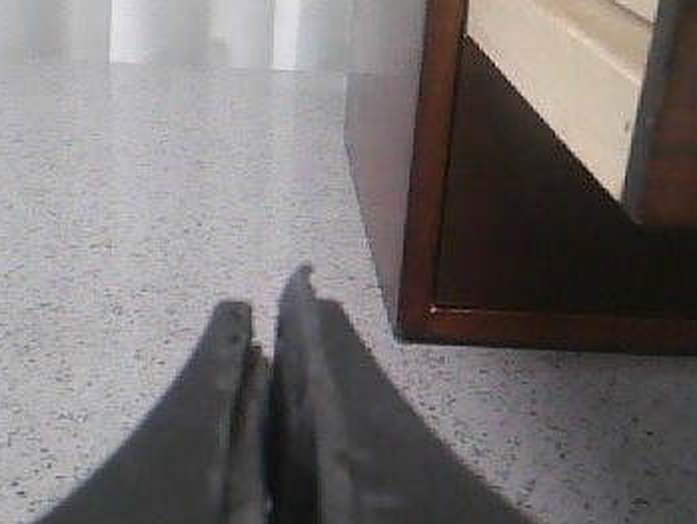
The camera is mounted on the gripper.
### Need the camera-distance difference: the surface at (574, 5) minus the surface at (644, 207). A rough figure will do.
The front-to-back separation from the surface at (644, 207) back to the surface at (574, 5) is 4 centimetres.

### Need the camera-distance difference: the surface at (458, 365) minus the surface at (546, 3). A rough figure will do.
The front-to-back separation from the surface at (546, 3) back to the surface at (458, 365) is 10 centimetres.

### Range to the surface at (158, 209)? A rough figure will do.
The distance between the lens and the surface at (158, 209) is 47 centimetres.

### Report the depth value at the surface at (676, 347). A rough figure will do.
The camera is separated from the surface at (676, 347) by 37 centimetres.

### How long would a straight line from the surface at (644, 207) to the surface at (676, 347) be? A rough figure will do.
The distance separating the surface at (644, 207) and the surface at (676, 347) is roughly 20 centimetres.

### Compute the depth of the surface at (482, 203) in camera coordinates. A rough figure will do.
The camera is separated from the surface at (482, 203) by 34 centimetres.

